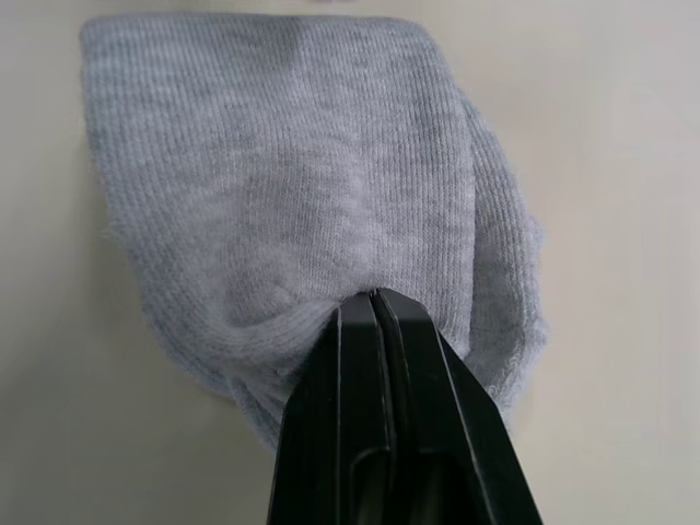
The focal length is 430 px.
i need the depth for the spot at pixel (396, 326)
It's roughly 7.1 centimetres from the lens.
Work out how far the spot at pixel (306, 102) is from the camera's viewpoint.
Around 10.4 centimetres.
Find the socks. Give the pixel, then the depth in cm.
(296, 163), 9.8 centimetres
